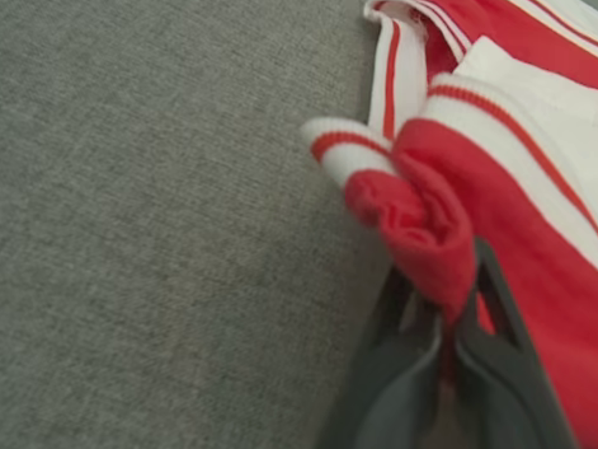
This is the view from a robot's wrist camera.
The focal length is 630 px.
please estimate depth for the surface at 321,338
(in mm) Looks like 139 millimetres.
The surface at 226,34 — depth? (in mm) I'd say 185 millimetres.
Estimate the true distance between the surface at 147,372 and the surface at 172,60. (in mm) The distance is about 85 millimetres.
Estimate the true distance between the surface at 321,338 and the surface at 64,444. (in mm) Around 52 millimetres.
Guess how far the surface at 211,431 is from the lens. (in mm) That's 122 millimetres.
